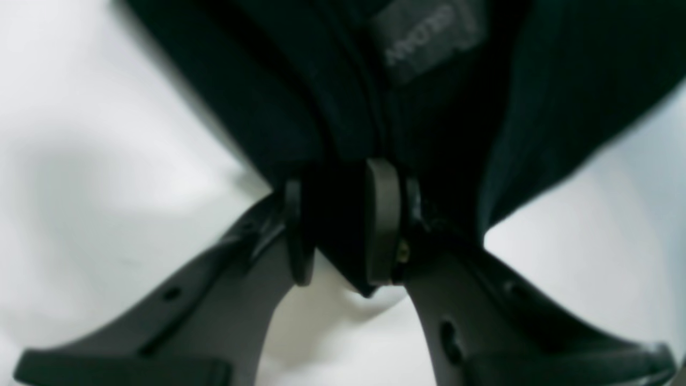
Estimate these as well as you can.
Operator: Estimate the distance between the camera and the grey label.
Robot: 11.8 cm.
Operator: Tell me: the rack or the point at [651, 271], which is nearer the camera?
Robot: I'd need a view that shows the rack, and this one doesn't.
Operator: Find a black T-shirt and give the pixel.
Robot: [300, 80]
